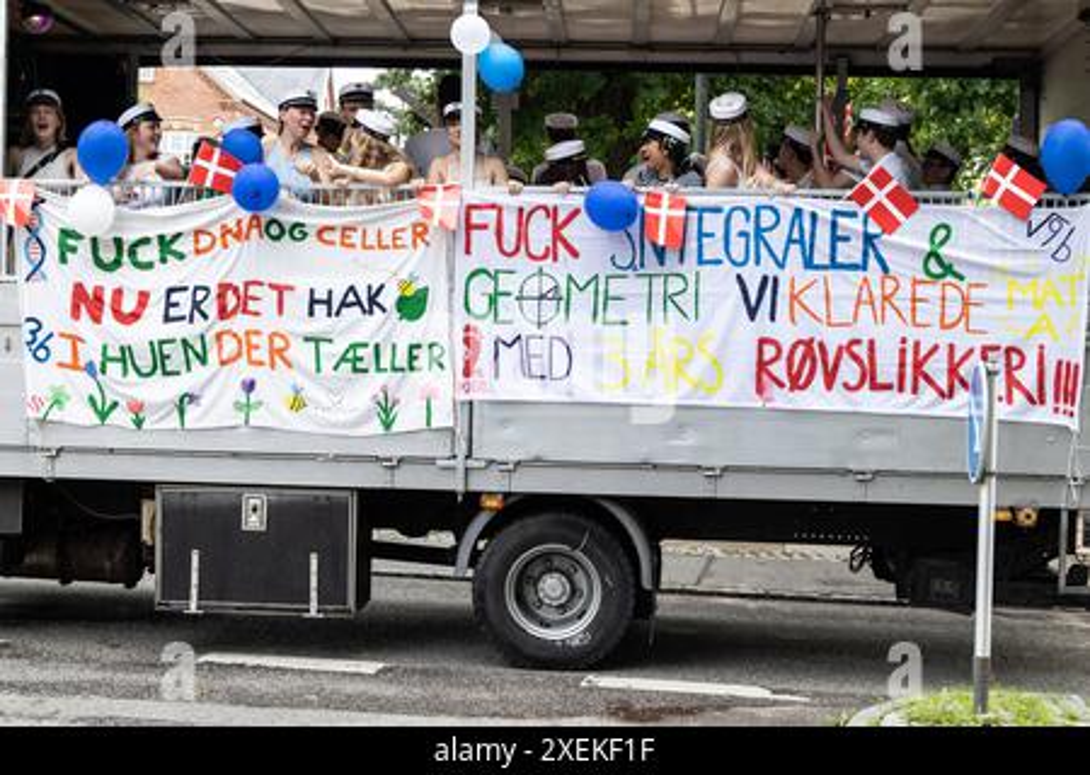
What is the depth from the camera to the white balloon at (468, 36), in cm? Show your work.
Opposite edges: (449, 34), (492, 34)
Physical span parallel to the image plane ≈ 21.5 cm
Apparent span = 492 − 449 = 43 px
Focal length ≈ 1780 px
Distance = focal length × physical span ÷ apparent span = 1780 × 21.5 ÷ 43 = 890.0 cm
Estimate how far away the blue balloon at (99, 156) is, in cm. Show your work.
Opposite edges: (103, 119), (103, 185)
Physical span parallel to the image plane ≈ 33.2 cm
Apparent span = 185 − 119 = 66 px
Distance = focal length × physical span ÷ apparent span = 1780 × 33.2 ÷ 66 = 895.4 cm
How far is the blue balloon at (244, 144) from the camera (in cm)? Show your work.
Opposite edges: (221, 146), (262, 146)
Physical span parallel to the image plane ≈ 20.8 cm
Apparent span = 262 − 221 = 41 px
Distance = focal length × physical span ÷ apparent span = 1780 × 20.8 ÷ 41 = 903.0 cm
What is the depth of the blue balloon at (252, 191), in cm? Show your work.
Opposite edges: (255, 163), (255, 213)
Physical span parallel to the image plane ≈ 25.0 cm
Apparent span = 213 − 163 = 50 px
Distance = focal length × physical span ÷ apparent span = 1780 × 25.0 ÷ 50 = 890.0 cm
